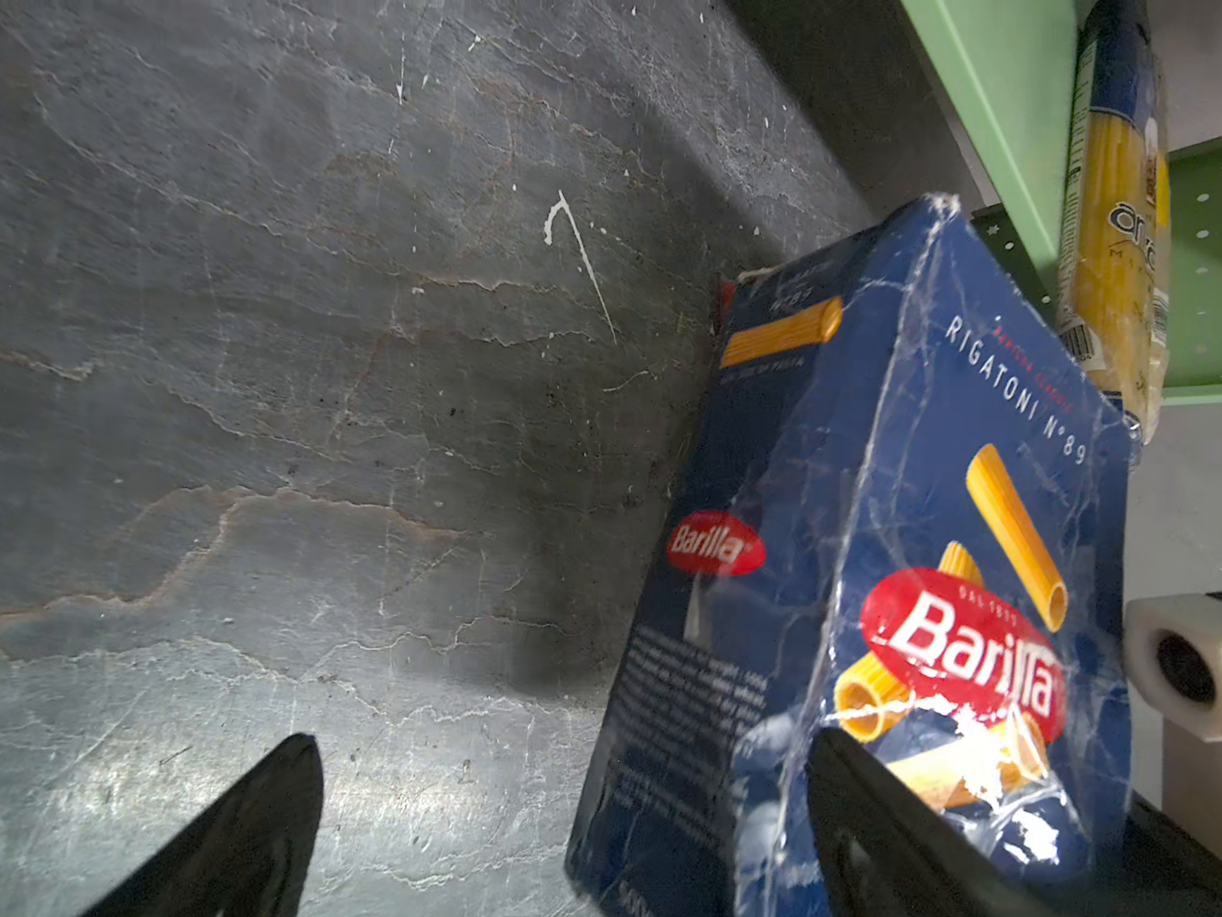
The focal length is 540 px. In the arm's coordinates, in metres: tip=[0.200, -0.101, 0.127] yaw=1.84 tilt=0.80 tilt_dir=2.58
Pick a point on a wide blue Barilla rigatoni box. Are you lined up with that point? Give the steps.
Wide blue Barilla rigatoni box: at (882, 588)
Going straight down, the gripper lands at: (354, 626)
Gap right in the image ≈ 0.111 m
Gap up in the image ≈ 0.018 m
Image right, in the arm's axes = (cos(yaw), sin(yaw)) = (cos(1.84), sin(1.84)) = (-0.266, 0.964)
Image up, in the arm's axes = (-sin(yaw), cos(yaw)) = (-0.964, -0.266)
Move = gap right × image right + gap up × image up = 0.111 × (-0.266, 0.964) + 0.018 × (-0.964, -0.266) = (-0.047, 0.102) m
Goal = tip + move = (0.200, -0.101) + (-0.047, 0.102) = (0.153, 0.001) m
Length of the move = √((-0.047)² + 0.102²) = 0.112 m
Lined up (within 0.02 m)? 0.112 ≥ 0.02, so no
